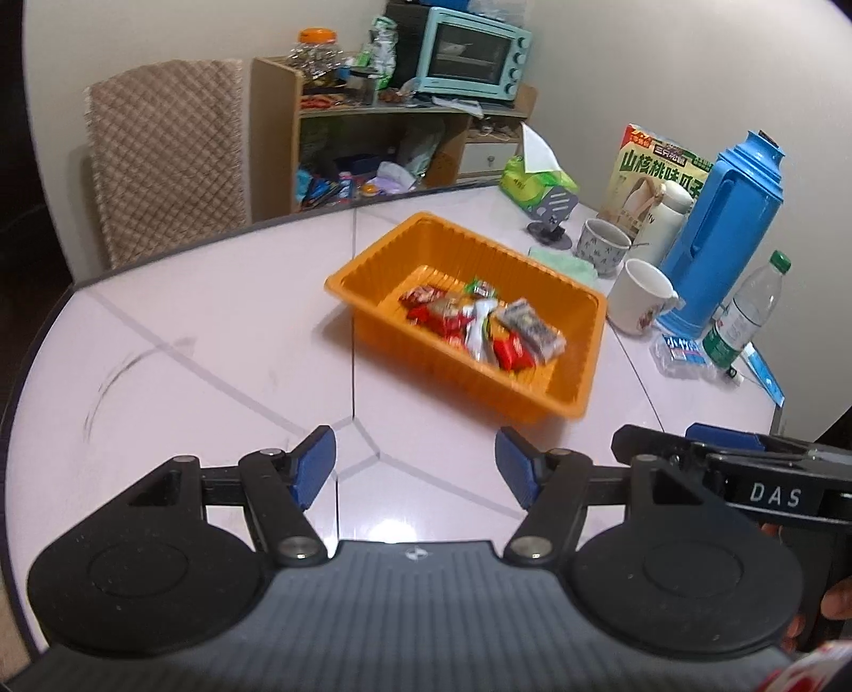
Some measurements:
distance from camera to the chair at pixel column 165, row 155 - 81.7 cm
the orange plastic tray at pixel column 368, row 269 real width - 27.8 cm
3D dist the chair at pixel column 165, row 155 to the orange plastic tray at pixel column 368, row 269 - 82.8 cm
